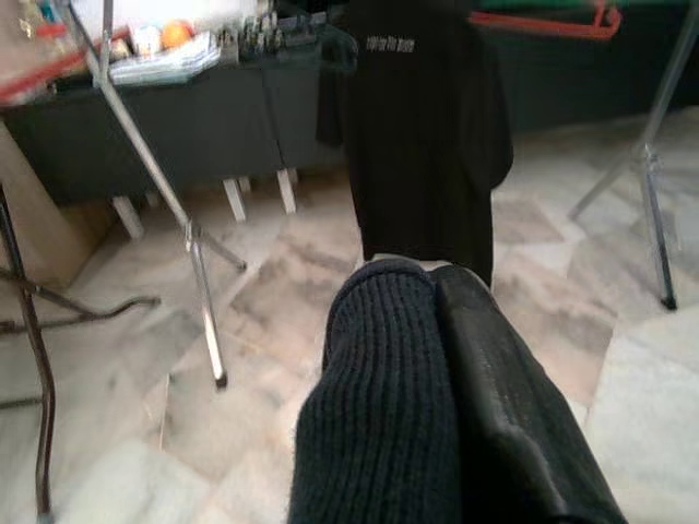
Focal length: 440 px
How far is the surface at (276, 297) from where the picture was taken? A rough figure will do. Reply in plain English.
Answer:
Around 1.2m.
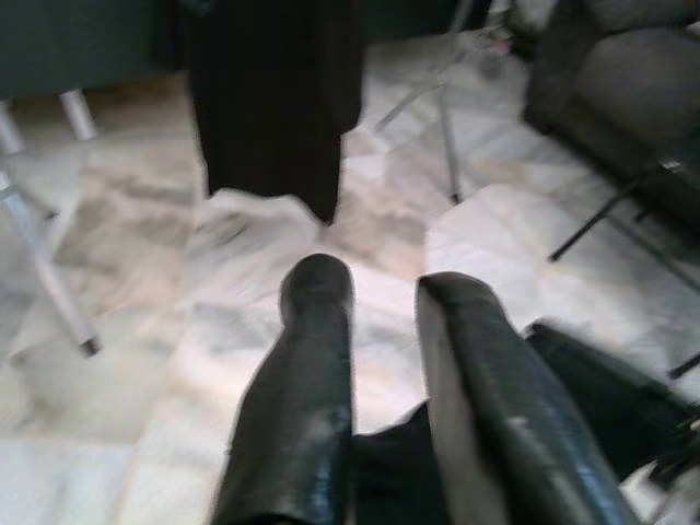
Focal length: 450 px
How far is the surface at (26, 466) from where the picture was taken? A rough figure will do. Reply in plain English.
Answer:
Around 0.8m.
